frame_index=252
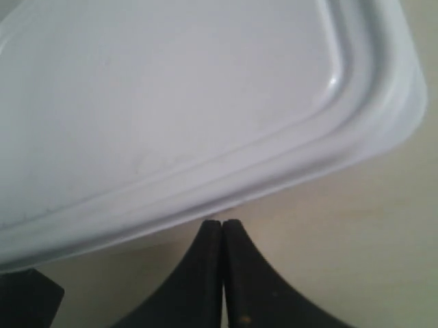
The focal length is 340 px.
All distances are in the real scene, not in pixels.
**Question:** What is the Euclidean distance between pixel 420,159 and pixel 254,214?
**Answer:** 2.9 inches

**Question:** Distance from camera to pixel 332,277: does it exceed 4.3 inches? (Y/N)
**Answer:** Y

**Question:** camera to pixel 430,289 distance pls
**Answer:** 4.9 inches

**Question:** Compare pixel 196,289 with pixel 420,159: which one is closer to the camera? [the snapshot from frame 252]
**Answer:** pixel 196,289

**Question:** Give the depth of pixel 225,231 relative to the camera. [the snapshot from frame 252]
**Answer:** 4.2 inches

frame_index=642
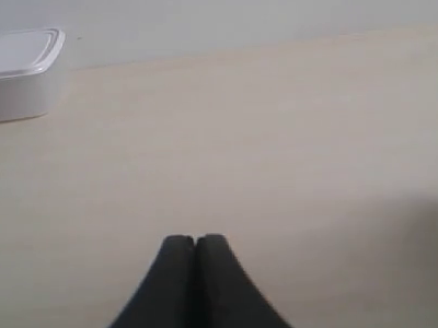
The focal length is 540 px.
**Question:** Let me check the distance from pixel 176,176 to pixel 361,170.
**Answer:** 6.3 inches

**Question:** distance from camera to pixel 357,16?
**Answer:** 28.1 inches

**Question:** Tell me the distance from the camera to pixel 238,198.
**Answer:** 17.8 inches

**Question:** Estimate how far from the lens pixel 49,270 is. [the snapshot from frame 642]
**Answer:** 15.7 inches

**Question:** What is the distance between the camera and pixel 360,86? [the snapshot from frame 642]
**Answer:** 23.5 inches

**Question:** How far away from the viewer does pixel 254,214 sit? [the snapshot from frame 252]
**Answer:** 6.5 inches

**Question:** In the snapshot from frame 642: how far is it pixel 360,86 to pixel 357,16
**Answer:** 6.4 inches

